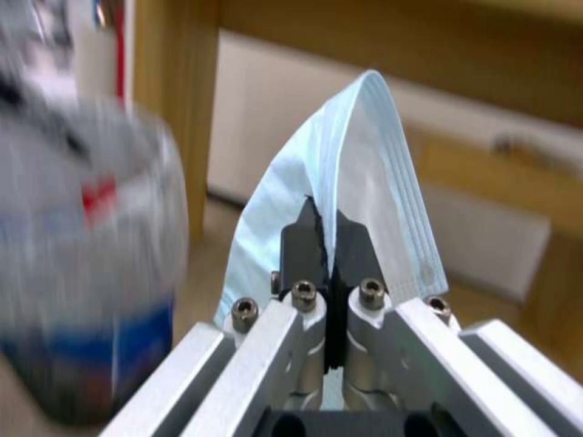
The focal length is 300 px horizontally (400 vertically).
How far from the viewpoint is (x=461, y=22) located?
2.687 feet

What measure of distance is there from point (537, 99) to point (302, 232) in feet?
3.369

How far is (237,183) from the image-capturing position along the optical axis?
1402mm

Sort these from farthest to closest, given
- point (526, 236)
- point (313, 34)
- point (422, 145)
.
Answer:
point (526, 236) > point (313, 34) > point (422, 145)

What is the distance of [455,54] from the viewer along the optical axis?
33.15 inches

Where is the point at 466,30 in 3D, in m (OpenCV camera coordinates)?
(0.493, -0.396, 0.819)

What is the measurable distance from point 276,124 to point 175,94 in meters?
0.548

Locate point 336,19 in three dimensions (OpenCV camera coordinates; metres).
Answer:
(0.136, -0.450, 0.886)

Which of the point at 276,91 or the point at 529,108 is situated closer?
the point at 529,108

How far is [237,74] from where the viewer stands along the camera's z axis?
1.274 m

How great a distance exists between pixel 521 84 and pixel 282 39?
2.314 ft

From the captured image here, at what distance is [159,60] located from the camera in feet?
2.342

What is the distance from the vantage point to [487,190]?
0.687 m

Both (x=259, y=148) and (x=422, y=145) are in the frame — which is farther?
(x=259, y=148)

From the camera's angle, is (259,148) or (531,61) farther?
(259,148)

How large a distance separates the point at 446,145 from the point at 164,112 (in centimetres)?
70.5

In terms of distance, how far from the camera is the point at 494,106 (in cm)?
85.2

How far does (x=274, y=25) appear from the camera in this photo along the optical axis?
0.929 m

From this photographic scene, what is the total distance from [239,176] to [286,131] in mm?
281

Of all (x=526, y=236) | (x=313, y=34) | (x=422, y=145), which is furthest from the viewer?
(x=526, y=236)

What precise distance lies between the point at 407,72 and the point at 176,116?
68.4cm

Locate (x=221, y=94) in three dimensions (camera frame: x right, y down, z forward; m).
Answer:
(-0.313, -0.413, 1.308)

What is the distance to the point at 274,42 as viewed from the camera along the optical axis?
3.081 feet
